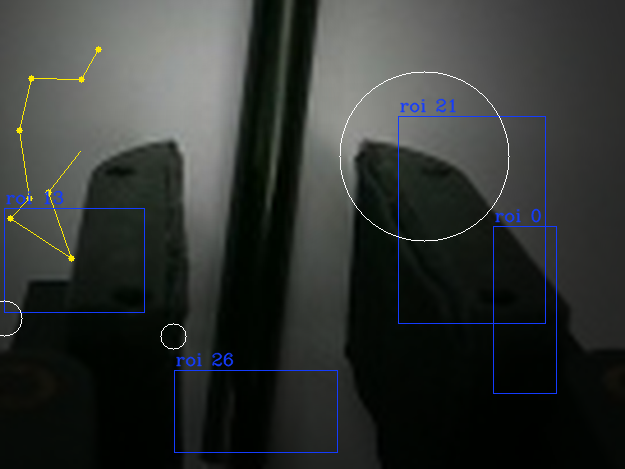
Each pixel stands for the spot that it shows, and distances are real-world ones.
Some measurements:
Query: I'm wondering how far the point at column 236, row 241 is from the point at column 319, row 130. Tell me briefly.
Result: They're about 1.6 centimeters apart.
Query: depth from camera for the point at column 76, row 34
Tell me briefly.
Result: Close to 11.1 centimeters.
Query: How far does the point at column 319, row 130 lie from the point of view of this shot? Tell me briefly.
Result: The point at column 319, row 130 sits about 11.6 centimeters away.
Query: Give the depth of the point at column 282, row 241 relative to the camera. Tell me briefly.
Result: I'd estimate 11.4 centimeters.
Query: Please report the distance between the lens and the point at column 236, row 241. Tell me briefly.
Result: Around 11.4 centimeters.
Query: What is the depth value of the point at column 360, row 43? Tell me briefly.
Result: I'd say 11.6 centimeters.
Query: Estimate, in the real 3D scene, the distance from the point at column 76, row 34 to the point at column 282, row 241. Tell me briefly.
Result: Estimated: 3.3 centimeters.
